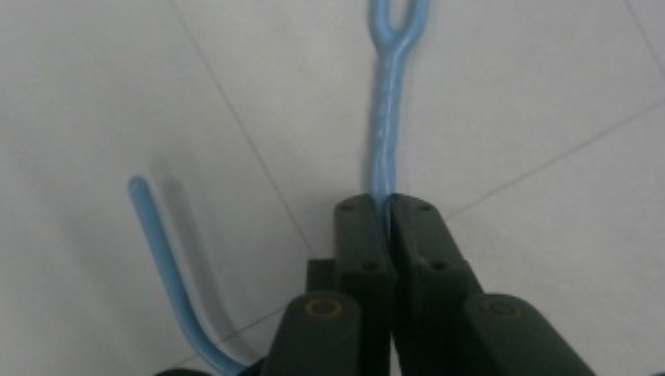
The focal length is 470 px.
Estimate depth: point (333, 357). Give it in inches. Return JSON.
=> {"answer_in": 2.3}
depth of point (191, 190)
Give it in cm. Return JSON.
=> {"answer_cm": 11.1}
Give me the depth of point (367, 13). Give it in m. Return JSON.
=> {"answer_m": 0.110}
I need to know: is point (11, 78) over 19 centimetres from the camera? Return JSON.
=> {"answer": false}
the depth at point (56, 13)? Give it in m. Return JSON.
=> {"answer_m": 0.112}
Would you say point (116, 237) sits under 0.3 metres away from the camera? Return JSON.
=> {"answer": true}
